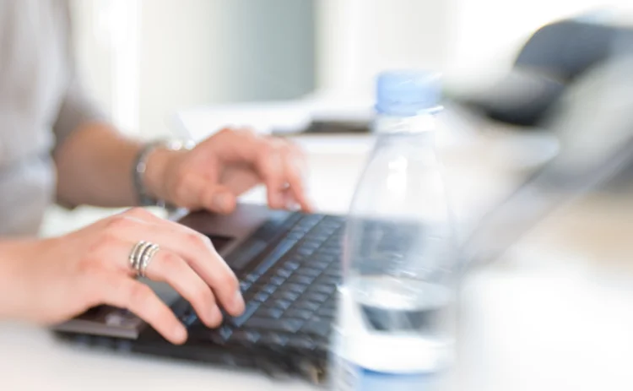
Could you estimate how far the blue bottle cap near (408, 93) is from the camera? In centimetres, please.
54.9
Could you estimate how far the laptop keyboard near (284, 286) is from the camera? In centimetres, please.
70.0
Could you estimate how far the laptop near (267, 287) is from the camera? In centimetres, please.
69.9
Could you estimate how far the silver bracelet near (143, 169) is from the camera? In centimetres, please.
108.0
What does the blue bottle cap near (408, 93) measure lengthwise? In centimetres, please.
3.1
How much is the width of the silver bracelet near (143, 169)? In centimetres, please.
6.4
